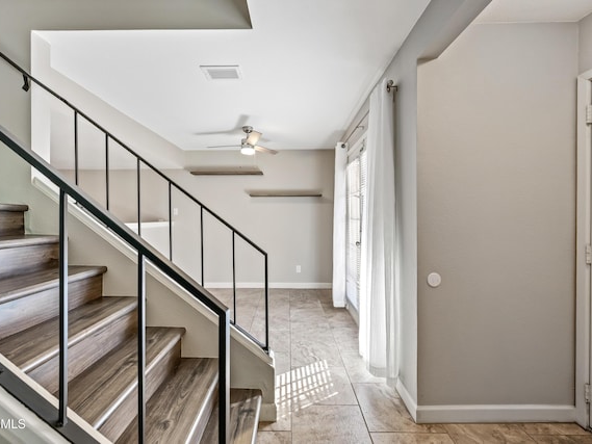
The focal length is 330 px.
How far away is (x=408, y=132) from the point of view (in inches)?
87.6

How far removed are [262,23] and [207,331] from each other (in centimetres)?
197

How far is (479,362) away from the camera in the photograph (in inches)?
82.6

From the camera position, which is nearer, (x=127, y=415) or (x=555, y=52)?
(x=127, y=415)

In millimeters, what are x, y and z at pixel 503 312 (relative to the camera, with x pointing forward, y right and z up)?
(2101, 1295, -568)

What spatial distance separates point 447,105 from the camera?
208cm

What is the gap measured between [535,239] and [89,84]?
3.74 meters

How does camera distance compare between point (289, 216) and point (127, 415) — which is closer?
point (127, 415)

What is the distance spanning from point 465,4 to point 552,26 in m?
0.95

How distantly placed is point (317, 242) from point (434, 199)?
12.4 ft

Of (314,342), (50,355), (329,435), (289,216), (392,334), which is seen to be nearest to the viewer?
(50,355)

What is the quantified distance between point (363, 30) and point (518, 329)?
2145 mm

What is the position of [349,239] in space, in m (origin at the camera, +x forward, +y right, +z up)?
(4.84, 0.77, -0.26)

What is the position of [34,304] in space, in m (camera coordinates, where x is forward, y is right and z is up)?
(1.47, -1.21, -0.38)

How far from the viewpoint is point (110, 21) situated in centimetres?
209

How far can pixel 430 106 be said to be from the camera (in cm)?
207

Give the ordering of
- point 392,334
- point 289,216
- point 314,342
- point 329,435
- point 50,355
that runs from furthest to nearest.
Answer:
point 289,216 → point 314,342 → point 392,334 → point 329,435 → point 50,355

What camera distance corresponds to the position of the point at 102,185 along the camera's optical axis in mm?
5859

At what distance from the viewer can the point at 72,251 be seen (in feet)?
6.78

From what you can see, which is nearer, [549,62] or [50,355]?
[50,355]

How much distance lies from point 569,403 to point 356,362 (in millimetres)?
1439

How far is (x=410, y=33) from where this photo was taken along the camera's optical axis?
2174 millimetres

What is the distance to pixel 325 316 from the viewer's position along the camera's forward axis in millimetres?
4243
